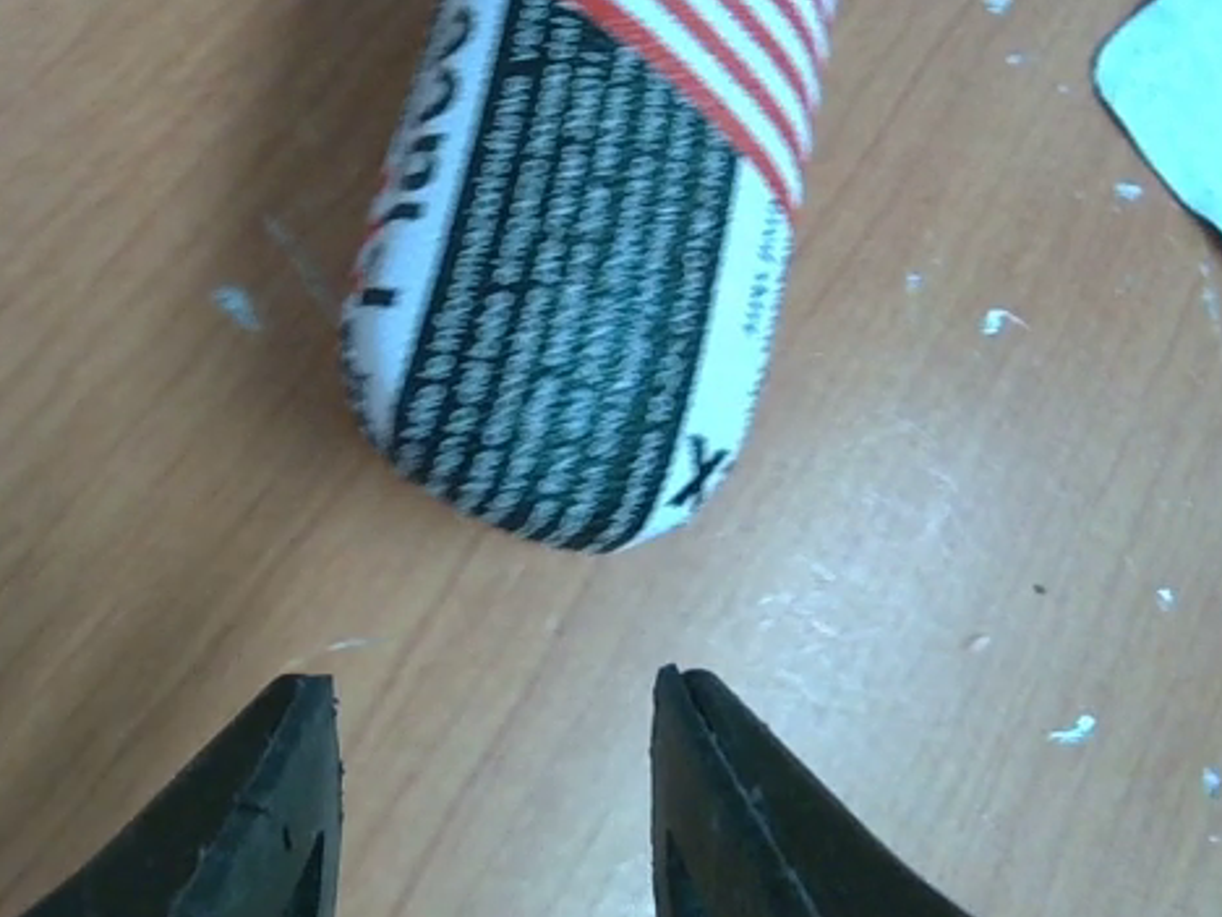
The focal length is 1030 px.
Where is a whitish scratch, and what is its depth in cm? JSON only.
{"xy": [1210, 296], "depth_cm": 20.6}
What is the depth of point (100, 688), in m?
0.132
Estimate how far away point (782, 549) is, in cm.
16.6
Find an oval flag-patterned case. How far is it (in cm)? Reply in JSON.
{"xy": [560, 314], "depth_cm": 12.3}
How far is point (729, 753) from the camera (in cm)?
7.3
